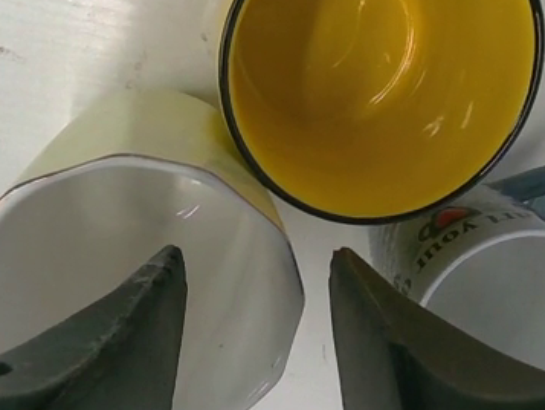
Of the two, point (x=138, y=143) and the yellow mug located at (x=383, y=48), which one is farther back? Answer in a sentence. Of the pair point (x=138, y=143) and the yellow mug located at (x=383, y=48), the one farther out is the yellow mug located at (x=383, y=48).
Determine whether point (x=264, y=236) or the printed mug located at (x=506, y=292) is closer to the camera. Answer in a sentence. Depth-wise, of point (x=264, y=236) and the printed mug located at (x=506, y=292), the nearer is point (x=264, y=236).
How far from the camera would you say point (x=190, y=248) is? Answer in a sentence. From the lens, point (x=190, y=248) is about 0.254 metres away.
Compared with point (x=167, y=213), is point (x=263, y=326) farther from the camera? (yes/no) No
